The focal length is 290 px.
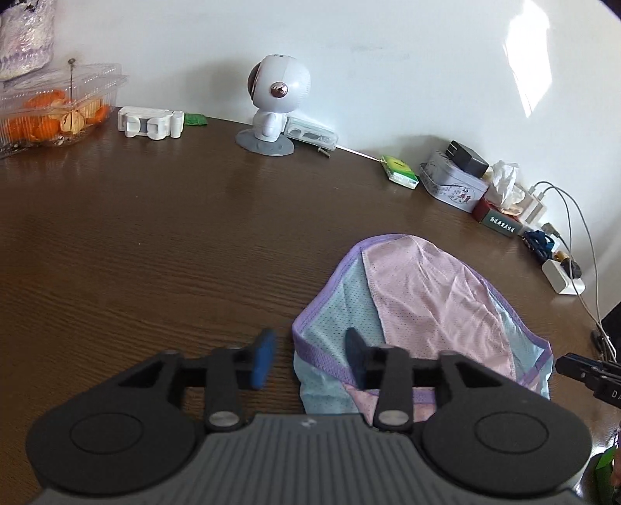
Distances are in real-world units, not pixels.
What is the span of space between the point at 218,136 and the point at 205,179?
0.386ft

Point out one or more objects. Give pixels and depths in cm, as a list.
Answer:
- white robot figurine [276,105]: 32.6 cm
- brown wooden table [136,253]: 20.2 cm

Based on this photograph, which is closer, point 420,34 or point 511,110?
point 420,34

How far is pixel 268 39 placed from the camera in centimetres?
34.0

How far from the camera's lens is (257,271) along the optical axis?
230mm

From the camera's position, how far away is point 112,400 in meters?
0.056

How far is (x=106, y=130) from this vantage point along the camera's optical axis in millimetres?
310

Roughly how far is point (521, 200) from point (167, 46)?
69.6cm

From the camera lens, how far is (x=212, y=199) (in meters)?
0.274

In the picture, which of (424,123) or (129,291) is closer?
(129,291)

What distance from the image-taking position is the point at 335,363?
0.189 meters

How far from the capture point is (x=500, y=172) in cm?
40.7

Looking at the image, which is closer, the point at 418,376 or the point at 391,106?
the point at 418,376

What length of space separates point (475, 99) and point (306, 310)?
470mm

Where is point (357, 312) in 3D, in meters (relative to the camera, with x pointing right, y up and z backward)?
(0.037, -0.040, -0.227)

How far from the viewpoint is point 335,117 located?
0.436 m

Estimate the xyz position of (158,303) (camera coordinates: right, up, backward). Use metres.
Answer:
(-0.106, -0.028, -0.181)

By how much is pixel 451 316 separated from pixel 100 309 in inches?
11.92
